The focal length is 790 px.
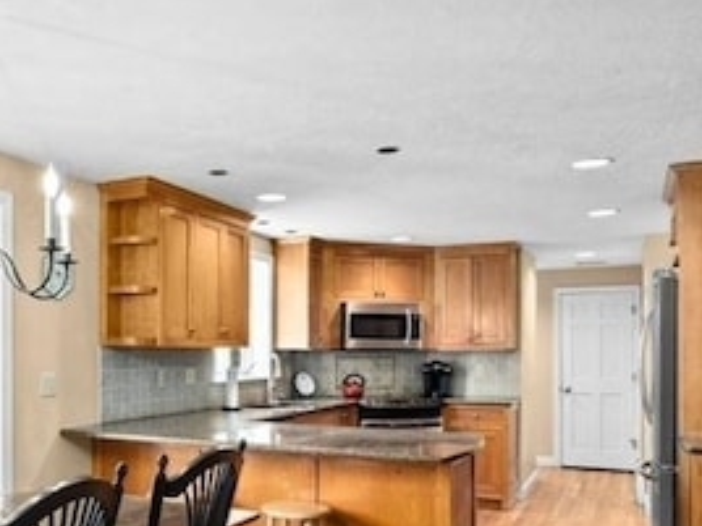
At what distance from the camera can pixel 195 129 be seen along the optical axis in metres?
3.46

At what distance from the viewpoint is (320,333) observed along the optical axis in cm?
711

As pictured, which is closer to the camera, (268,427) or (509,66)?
(509,66)

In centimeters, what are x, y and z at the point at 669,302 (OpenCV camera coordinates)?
(162, 24, 472)

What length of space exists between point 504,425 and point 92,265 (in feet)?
13.5

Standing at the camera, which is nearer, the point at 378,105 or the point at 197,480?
the point at 197,480

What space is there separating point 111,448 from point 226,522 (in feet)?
6.39

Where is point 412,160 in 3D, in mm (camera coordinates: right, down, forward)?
(273, -503, 4261)

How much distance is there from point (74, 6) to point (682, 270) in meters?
3.42

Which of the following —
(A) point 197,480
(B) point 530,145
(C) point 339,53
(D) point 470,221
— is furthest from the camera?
(D) point 470,221

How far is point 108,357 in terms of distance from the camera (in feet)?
14.6

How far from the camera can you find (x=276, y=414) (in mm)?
5521

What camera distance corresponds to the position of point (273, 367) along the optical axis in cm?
687

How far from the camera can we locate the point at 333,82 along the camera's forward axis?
9.80 feet

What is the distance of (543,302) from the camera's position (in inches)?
369

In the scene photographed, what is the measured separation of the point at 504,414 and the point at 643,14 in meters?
4.98

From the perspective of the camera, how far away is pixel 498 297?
753cm

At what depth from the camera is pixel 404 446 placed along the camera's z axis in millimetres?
3909

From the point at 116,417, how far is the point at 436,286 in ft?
12.6

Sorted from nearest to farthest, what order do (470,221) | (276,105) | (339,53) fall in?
(339,53) < (276,105) < (470,221)

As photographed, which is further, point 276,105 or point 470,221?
point 470,221

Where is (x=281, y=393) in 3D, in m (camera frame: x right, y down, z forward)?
(-0.63, 1.18, 7.06)

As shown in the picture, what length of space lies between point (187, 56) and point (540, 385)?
23.7 ft
